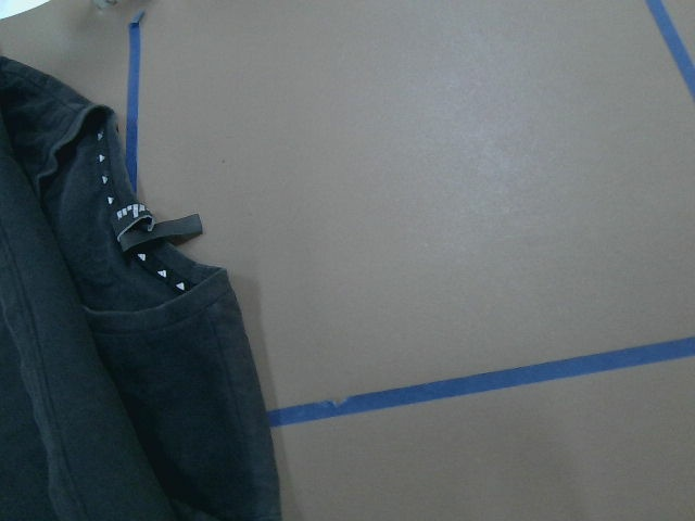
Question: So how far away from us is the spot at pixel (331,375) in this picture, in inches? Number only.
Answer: 11.7

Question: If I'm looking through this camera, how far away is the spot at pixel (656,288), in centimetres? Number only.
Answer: 28.5

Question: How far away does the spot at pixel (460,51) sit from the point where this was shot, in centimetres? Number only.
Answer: 36.8

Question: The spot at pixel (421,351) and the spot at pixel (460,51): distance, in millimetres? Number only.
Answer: 222

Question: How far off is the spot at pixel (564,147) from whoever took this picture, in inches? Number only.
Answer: 12.8

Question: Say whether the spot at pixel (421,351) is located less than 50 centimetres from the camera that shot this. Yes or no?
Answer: Yes

